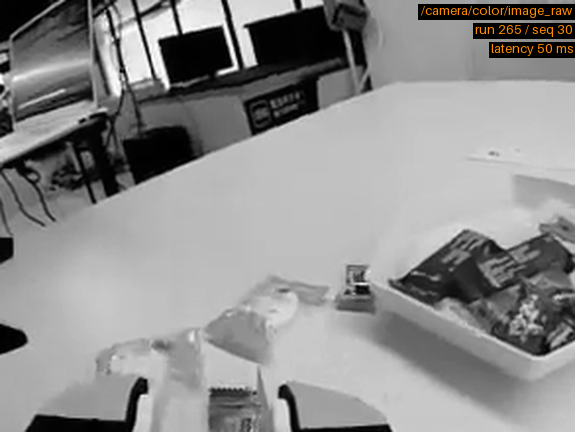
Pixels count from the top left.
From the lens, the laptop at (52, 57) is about 27.0 inches away.
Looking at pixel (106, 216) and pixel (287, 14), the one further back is pixel (287, 14).
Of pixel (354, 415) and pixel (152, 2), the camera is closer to pixel (354, 415).
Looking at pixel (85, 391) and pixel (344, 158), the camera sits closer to pixel (85, 391).
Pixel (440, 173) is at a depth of 18.0 inches.
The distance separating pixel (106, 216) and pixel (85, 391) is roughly 19.6 inches.
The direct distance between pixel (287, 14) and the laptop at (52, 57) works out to 123.8 inches.
